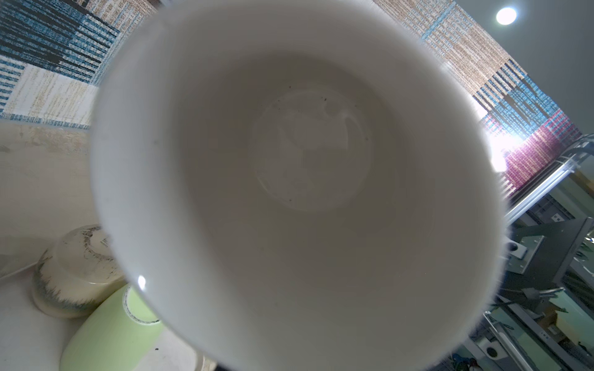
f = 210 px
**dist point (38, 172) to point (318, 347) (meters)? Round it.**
approx. 0.55 meters

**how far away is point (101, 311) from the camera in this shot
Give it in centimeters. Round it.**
approx. 24 centimeters

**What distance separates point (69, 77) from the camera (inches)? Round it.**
approx. 18 inches

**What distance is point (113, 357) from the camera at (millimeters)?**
approx. 227 millimeters

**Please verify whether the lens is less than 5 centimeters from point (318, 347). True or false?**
false

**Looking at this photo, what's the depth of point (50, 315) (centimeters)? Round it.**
approx. 26 centimeters

